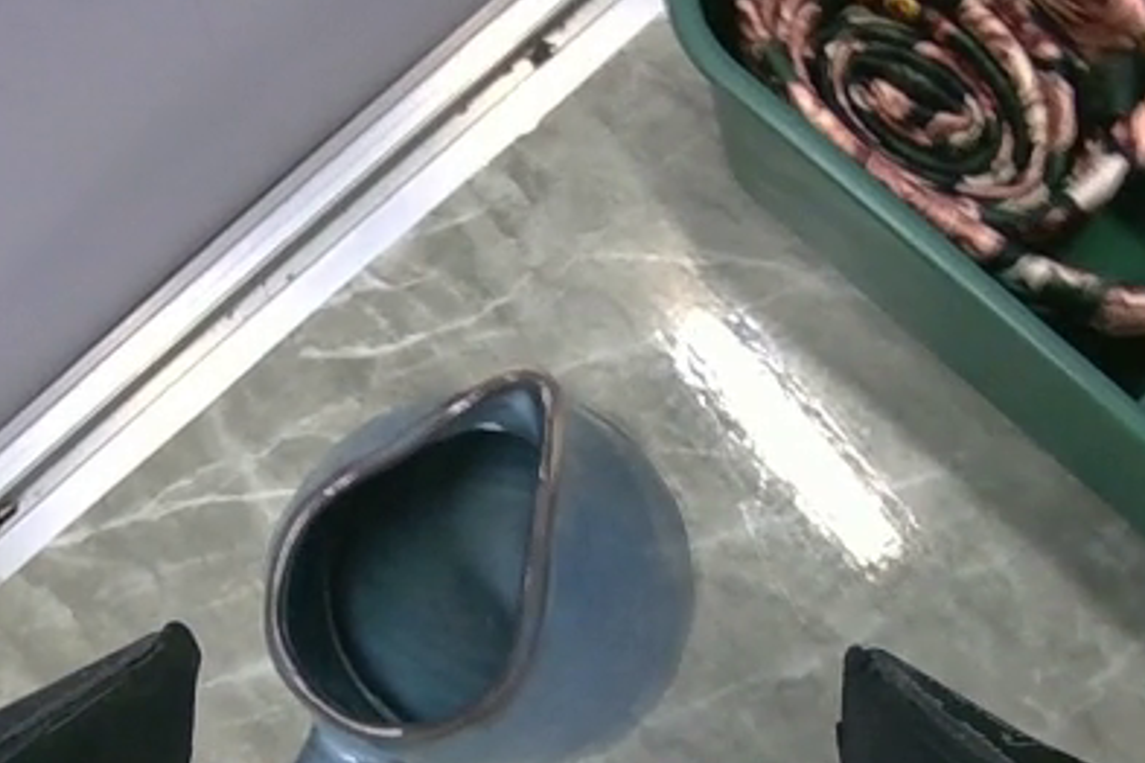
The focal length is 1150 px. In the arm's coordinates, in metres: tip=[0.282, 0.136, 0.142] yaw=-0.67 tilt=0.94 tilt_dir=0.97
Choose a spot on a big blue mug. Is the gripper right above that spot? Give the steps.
Big blue mug: at (479, 569)
Going straight down, the gripper lands at: (555, 651)
Gap right in the picture ≈ -0.027 m
Gap up in the picture ≈ 0.016 m
Picture right, in the arm's axes = (cos(yaw), sin(yaw)) = (cos(-0.67), sin(-0.67)) = (0.784, -0.621)
Picture up, in the arm's axes = (-sin(yaw), cos(yaw)) = (0.621, 0.784)
Move = gap right · picture right + gap up · picture up = -0.027 · (0.784, -0.621) + 0.016 · (0.621, 0.784) = (-0.011, 0.029) m
Goal = tip + move = (0.282, 0.136) + (-0.011, 0.029) = (0.271, 0.165) m
Length of the move = √((-0.011)² + 0.029²) = 0.031 m
Lined up (within 0.02 m)? 0.031 ≥ 0.02, so no
